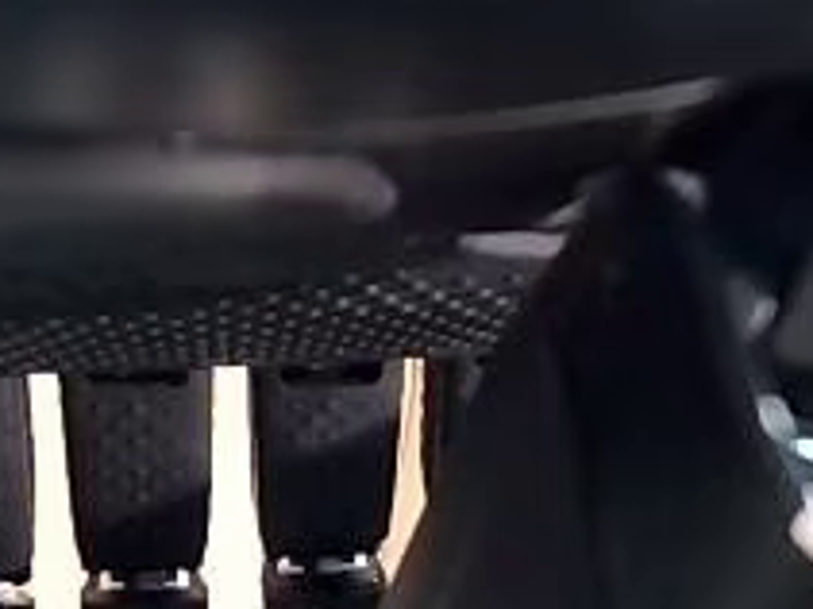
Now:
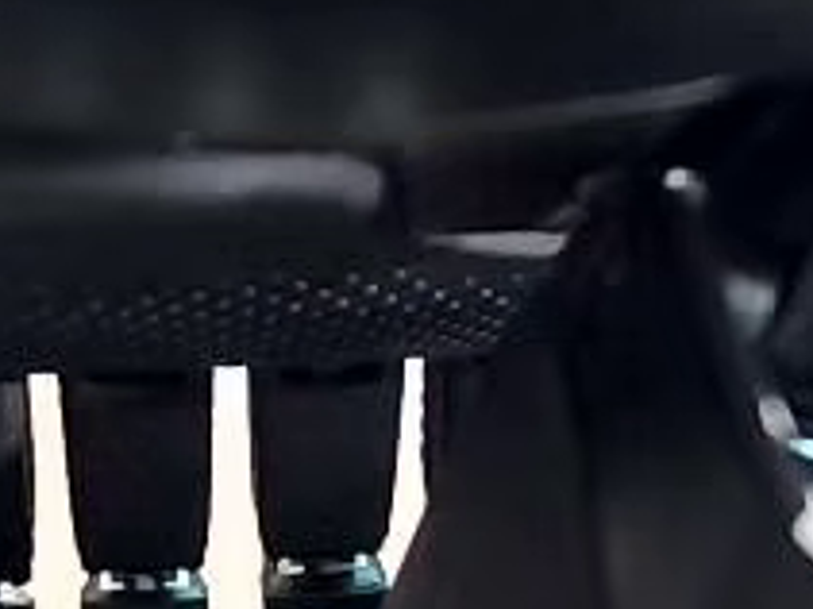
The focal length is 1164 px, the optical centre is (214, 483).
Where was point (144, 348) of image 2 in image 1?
on the gripper
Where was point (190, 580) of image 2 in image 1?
on the gripper
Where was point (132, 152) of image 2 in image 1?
on the gripper
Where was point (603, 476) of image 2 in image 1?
on the gripper
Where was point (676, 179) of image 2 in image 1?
on the gripper
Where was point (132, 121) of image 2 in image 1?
on the gripper
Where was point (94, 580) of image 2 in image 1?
on the gripper
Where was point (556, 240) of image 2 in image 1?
on the gripper
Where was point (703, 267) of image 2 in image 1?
on the gripper
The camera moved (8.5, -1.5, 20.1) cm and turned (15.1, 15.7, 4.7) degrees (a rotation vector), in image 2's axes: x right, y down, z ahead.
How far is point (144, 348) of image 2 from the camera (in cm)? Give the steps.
Match in image 1: it moves with the camera, so can't triangulate
Depth ≈ 9.0 cm
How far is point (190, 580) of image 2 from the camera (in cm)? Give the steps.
Match in image 1: it moves with the camera, so can't triangulate
Depth ≈ 15.2 cm
